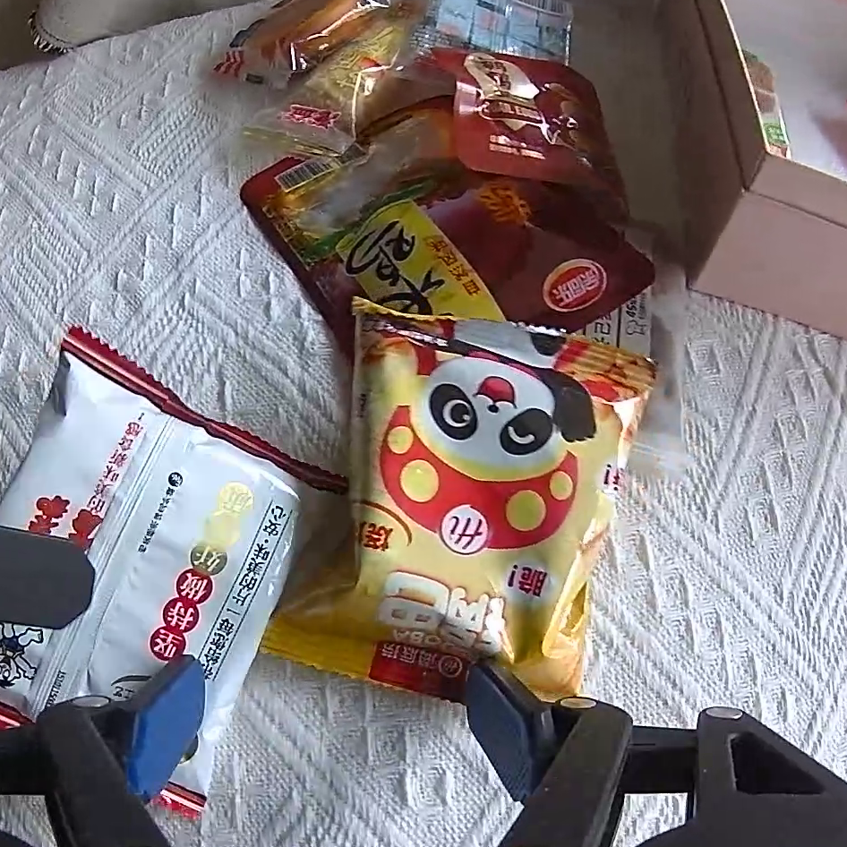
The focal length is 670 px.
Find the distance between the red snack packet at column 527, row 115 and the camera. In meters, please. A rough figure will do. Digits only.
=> 0.20
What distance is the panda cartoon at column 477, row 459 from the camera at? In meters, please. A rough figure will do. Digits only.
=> 0.16
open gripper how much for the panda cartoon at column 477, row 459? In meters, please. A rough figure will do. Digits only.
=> 0.05
